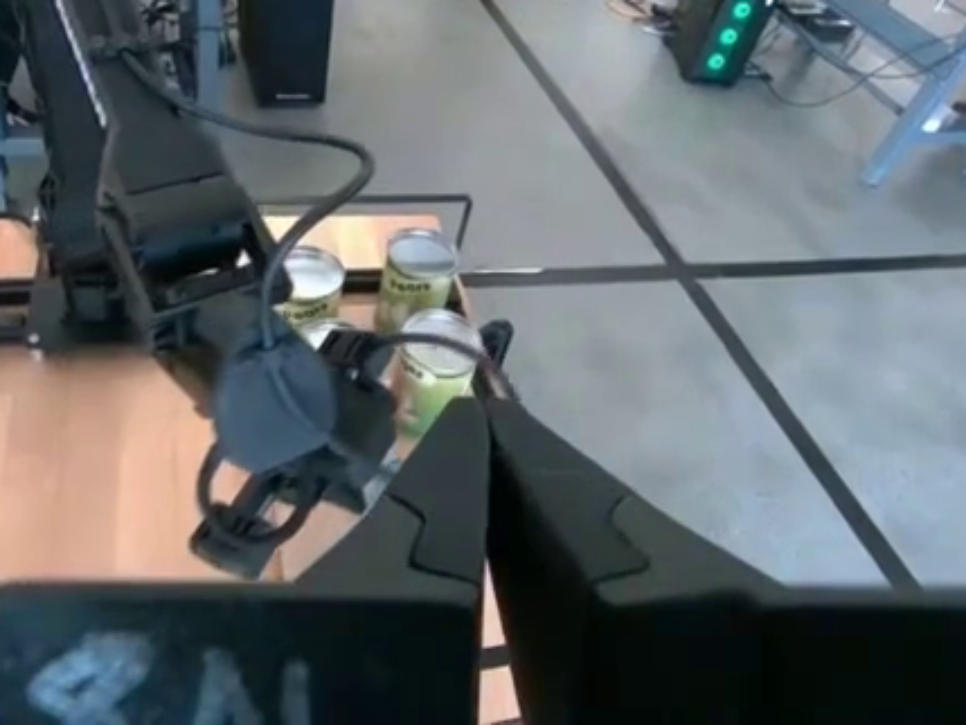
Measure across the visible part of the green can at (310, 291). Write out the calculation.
True size ≈ 6.9 cm
Edges: (306, 322), (317, 248)
Size in pixels = √((317 − 306)² + (322 − 248)²) = 75 px
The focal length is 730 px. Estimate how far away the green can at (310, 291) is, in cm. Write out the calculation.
Distance = focal length × true size ÷ size in pixels = 730 × 6.9 ÷ 75 = 67.2 cm
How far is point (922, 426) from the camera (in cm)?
206.2
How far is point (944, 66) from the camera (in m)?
2.796
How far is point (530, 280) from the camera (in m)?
2.290
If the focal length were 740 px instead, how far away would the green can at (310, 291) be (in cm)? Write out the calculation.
Distance = focal length × true size ÷ size in pixels = 740 × 6.9 ÷ 75 = 68.1 cm
